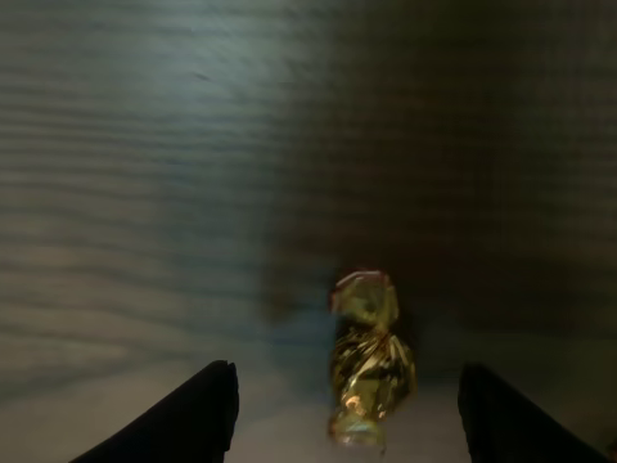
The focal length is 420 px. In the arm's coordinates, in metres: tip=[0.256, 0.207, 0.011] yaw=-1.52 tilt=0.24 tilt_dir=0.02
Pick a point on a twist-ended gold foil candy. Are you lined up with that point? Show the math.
Twist-ended gold foil candy: at (366, 367)
Spot straight below the gripper: (359, 348)
Error right in the image ≈ 0.002 m
Error up in the image ≈ -0.005 m
Image right, in the arm's axes = (cos(yaw), sin(yaw)) = (cos(-1.52), sin(-1.52)) = (0.051, -0.999)
Image up, in the arm's axes = (-sin(yaw), cos(yaw)) = (0.999, 0.051)
Move = error right × image right + error up × image up = 0.002 × (0.051, -0.999) + (-0.005) × (0.999, 0.051) = (-0.005, -0.002) m
Goal = tip + move = (0.256, 0.207) + (-0.005, -0.002) = (0.251, 0.205) m
Distance to move = √((-0.005)² + (-0.002)²) = 0.005 m
Lined up (within 0.02 m)? 0.005 < 0.02, so yes
